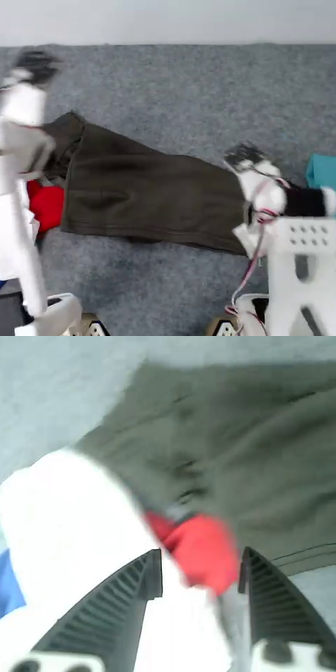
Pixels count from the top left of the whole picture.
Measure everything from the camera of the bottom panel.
**For this image, determine the depth of the red shirt at (200, 546).
1) 254 mm
2) 482 mm**
1

**what is distance of pixel (3, 422) to the camera
1) 642 mm
2) 340 mm
3) 1212 mm
4) 180 mm**
2

**Find the real distance, not the image one, between the red shirt at (200, 546) and pixel (3, 422).
1) 477 mm
2) 923 mm
3) 246 mm**
3

**distance camera pixel (171, 382)
1) 155 mm
2) 290 mm
3) 545 mm
4) 1025 mm**
2

**What depth does the camera see pixel (88, 514) at?
1) 277 mm
2) 183 mm**
1

